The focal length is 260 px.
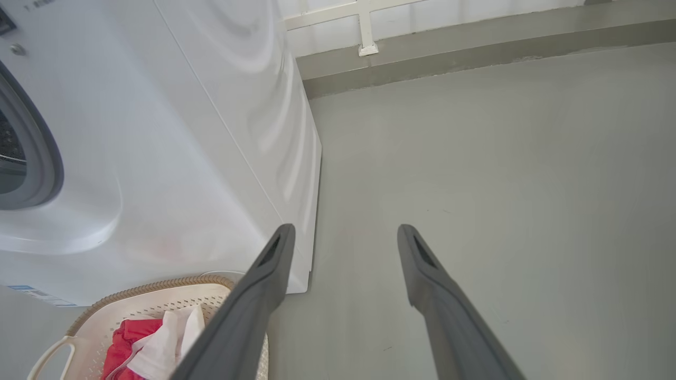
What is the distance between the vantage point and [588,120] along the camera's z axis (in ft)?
2.246

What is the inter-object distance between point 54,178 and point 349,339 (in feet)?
1.533

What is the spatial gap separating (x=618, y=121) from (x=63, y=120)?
3.660ft

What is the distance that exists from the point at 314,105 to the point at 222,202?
0.856 meters

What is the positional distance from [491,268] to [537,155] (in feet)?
1.196

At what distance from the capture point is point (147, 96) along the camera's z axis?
0.646 ft

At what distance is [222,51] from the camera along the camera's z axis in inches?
11.35

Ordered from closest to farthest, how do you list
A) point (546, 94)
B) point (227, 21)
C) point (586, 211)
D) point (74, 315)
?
point (227, 21) < point (586, 211) < point (74, 315) < point (546, 94)

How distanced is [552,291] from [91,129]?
2.153 ft

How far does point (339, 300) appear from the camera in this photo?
0.497 metres

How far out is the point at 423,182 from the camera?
65.4cm

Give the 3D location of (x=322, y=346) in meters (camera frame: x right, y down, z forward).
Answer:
(-0.027, 0.237, 0.449)

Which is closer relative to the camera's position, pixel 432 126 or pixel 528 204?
pixel 528 204

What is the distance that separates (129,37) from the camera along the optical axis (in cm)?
17.1

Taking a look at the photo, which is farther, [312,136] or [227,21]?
[312,136]

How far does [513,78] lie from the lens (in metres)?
0.886

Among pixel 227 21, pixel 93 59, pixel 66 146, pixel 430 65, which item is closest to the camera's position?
pixel 93 59

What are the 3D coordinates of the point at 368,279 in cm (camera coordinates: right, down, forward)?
(6.0, 13.6, 51.3)

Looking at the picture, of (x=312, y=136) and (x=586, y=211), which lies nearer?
(x=586, y=211)

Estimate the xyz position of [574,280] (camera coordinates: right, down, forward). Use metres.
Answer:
(0.413, 0.121, 0.436)

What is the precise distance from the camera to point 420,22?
3.639ft

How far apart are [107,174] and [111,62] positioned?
159 millimetres

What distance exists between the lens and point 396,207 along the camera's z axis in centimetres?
61.9
